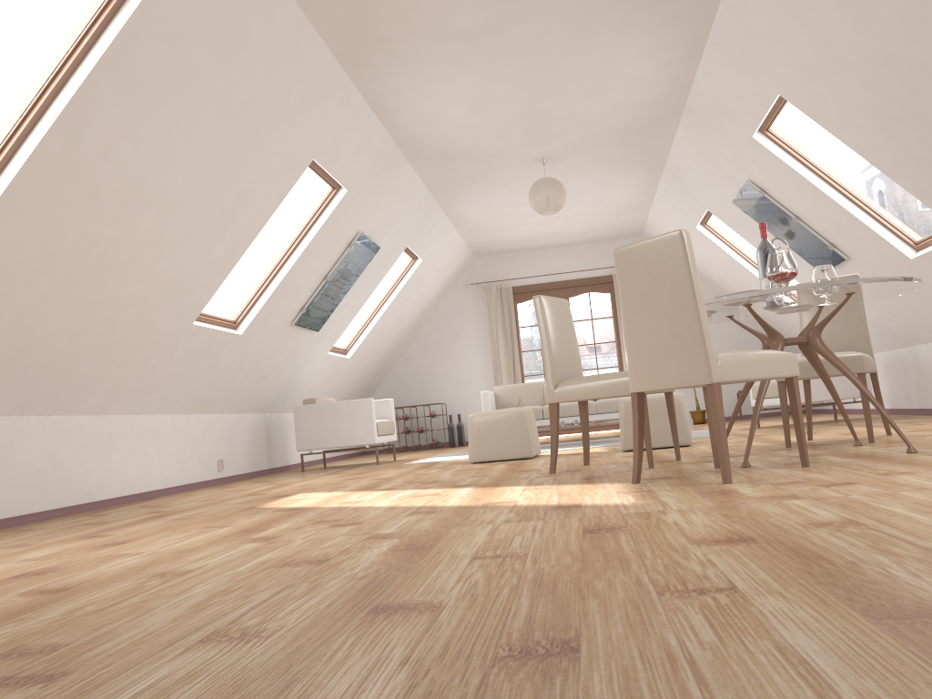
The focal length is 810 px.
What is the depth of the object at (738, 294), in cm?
376.0
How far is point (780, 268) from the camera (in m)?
3.589
